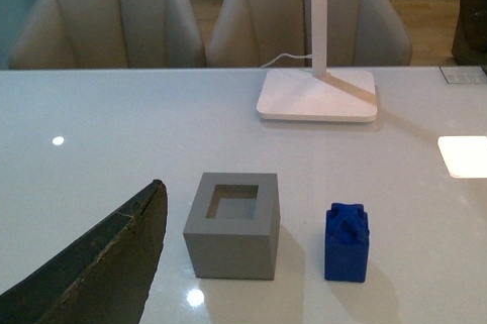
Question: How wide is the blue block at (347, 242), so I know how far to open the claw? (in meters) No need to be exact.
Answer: 0.05 meters

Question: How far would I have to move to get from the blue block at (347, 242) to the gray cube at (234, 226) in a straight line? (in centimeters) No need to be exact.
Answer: 12 centimeters

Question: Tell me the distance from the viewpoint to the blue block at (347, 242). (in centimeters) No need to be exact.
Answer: 41 centimeters

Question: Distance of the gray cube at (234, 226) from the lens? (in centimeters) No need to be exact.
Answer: 41 centimeters

